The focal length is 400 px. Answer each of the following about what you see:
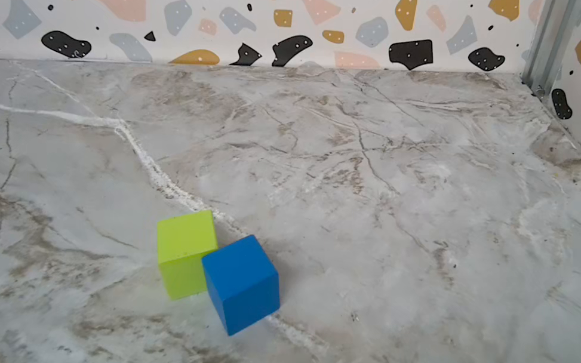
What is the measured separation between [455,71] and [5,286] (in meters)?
0.472

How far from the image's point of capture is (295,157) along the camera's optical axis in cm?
33.2

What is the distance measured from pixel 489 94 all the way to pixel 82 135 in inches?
15.26

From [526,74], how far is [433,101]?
181 millimetres

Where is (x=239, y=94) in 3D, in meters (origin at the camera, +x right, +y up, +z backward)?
(-0.047, 0.082, -0.412)

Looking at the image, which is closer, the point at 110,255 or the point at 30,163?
the point at 110,255

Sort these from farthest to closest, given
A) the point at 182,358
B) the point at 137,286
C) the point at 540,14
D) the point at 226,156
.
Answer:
the point at 540,14 → the point at 226,156 → the point at 137,286 → the point at 182,358

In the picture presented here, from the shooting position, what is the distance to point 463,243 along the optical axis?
0.256m

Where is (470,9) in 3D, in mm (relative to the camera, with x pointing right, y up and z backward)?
(214, 192, -441)

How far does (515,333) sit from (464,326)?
0.028 metres

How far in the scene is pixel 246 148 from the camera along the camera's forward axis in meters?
0.343

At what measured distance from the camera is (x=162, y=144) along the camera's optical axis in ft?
1.148

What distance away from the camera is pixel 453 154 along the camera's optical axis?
0.329 metres

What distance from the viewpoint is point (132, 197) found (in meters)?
0.304

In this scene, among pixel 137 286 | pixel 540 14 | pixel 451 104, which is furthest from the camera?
pixel 540 14

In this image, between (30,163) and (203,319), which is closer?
(203,319)

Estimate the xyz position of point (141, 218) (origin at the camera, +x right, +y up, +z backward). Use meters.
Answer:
(-0.094, -0.022, -0.288)

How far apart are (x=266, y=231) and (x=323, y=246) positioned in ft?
0.129

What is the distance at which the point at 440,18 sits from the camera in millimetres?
451

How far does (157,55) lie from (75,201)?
0.825ft

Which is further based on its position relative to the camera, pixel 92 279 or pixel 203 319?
pixel 92 279

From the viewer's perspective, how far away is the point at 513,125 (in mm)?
360

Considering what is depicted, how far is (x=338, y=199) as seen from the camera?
29.3cm
